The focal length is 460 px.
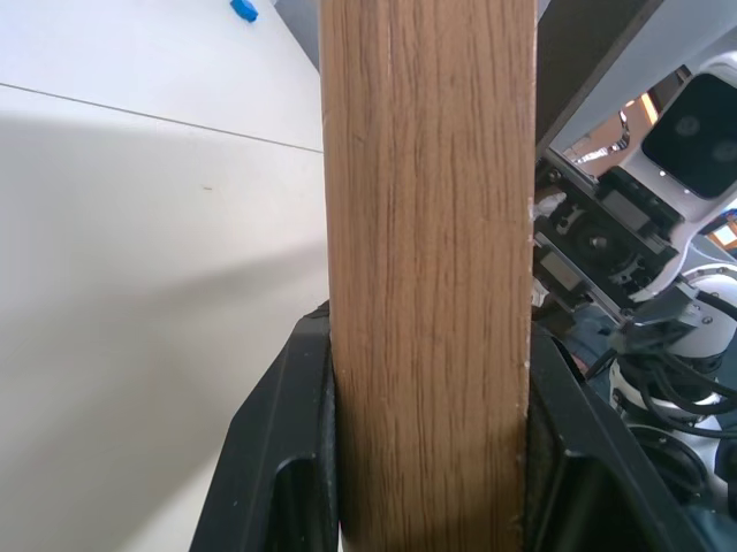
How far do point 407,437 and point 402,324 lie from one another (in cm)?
1.7

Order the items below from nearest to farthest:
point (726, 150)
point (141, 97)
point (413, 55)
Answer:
point (413, 55) < point (726, 150) < point (141, 97)

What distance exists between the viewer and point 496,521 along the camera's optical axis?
67 millimetres

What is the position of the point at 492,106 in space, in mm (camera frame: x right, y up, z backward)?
(18, 25, -65)

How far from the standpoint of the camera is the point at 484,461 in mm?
66

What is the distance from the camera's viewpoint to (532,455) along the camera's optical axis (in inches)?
2.58

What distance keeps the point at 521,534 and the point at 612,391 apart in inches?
12.59

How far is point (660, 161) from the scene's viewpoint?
7.31 inches

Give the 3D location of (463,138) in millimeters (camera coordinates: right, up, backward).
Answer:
(14, 20, -66)

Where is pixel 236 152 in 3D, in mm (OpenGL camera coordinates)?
(-97, 93, -335)

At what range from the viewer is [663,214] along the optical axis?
17.8 centimetres

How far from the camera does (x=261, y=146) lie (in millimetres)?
373

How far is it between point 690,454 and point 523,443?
0.33 metres

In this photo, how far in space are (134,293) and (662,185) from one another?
0.23 meters

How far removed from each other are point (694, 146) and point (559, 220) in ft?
0.19

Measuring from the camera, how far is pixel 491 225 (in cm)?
6.6

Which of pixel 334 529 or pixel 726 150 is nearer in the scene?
pixel 334 529

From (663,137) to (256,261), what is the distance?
21.7cm

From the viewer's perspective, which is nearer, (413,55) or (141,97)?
(413,55)

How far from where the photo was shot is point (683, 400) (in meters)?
0.30

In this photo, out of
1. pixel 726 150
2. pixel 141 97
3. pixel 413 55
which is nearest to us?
pixel 413 55

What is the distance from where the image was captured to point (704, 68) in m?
0.17

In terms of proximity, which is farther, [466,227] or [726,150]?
[726,150]
